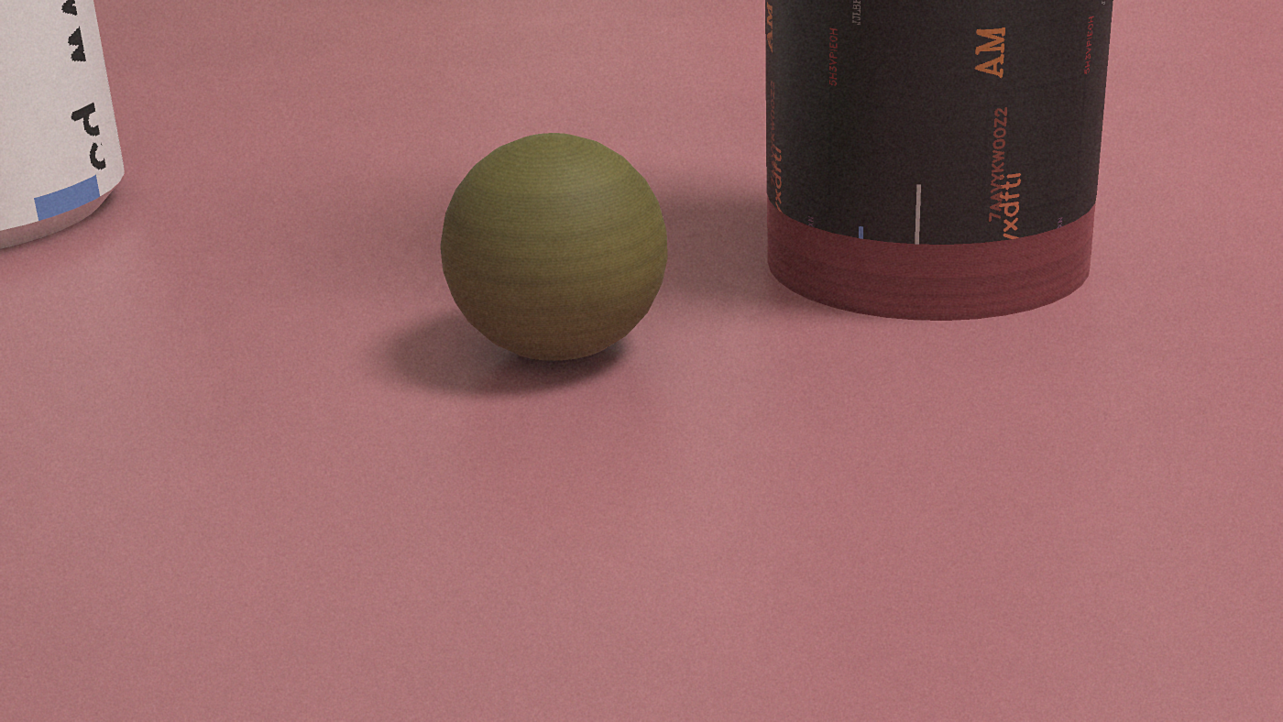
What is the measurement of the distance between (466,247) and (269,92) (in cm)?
22.9

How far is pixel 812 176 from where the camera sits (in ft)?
0.950

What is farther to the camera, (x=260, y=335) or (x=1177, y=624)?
(x=260, y=335)

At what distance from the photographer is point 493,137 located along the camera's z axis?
16.20 inches

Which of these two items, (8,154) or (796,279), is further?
(8,154)

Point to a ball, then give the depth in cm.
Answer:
(553, 246), 25.4 cm

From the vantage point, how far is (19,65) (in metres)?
0.332

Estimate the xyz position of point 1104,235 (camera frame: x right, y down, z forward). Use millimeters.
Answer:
(97, -26, 326)

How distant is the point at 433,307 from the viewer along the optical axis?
0.999 feet

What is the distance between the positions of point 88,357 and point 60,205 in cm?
7.3

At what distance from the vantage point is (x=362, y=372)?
0.278m

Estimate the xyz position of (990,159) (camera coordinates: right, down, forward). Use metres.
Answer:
(0.062, -0.036, 0.276)

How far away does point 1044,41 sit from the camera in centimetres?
27.0

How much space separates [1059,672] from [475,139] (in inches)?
10.22

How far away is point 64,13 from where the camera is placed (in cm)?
34.1

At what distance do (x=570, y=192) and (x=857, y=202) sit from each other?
58 mm

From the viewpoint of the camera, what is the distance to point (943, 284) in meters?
0.285
